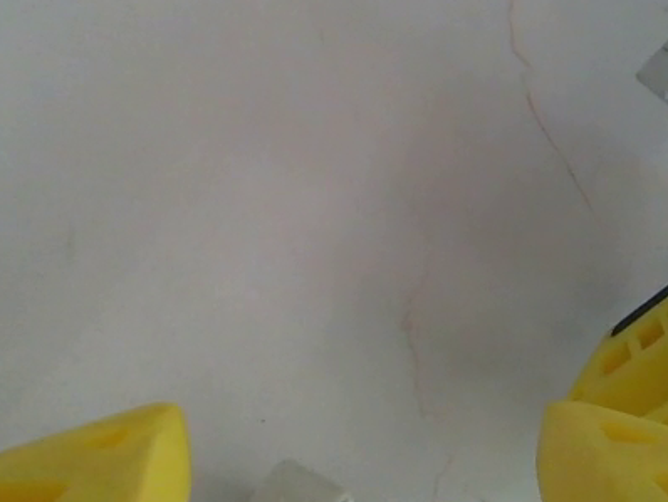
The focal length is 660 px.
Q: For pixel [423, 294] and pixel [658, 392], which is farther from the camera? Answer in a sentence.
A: Looking at pixel [423, 294] and pixel [658, 392], the one further back is pixel [423, 294].
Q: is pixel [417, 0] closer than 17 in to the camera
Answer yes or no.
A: yes
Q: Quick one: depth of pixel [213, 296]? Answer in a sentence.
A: The camera sees pixel [213, 296] at a depth of 8.3 in.
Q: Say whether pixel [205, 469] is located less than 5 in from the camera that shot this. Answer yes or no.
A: no
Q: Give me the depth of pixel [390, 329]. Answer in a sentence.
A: Judging by eye, pixel [390, 329] is 8.9 in from the camera.
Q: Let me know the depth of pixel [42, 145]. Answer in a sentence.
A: Judging by eye, pixel [42, 145] is 8.2 in from the camera.
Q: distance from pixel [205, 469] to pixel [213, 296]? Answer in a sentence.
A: A straight line from pixel [205, 469] to pixel [213, 296] would be 2.0 in long.
